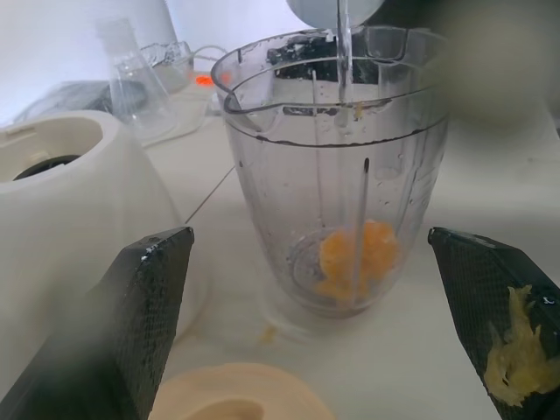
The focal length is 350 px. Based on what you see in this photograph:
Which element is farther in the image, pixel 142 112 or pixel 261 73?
pixel 142 112

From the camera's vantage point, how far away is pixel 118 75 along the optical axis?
1.708ft

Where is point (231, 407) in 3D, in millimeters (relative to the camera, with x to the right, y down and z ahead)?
(-26, 110, 194)

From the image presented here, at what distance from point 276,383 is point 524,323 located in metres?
0.175

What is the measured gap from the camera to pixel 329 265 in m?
0.225

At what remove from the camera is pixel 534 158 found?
390mm

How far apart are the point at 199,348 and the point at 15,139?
194mm

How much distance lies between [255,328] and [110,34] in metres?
0.483

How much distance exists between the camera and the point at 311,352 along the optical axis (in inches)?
9.08

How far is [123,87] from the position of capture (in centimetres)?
53.2

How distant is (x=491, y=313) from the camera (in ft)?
0.234

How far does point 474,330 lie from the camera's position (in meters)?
0.078

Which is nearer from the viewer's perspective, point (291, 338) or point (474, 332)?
point (474, 332)

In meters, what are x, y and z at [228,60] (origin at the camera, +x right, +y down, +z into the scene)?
(-0.029, -0.091, 0.205)

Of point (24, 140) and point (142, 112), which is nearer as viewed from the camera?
point (24, 140)

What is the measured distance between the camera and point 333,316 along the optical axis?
25.2cm

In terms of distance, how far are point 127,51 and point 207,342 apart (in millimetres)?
466
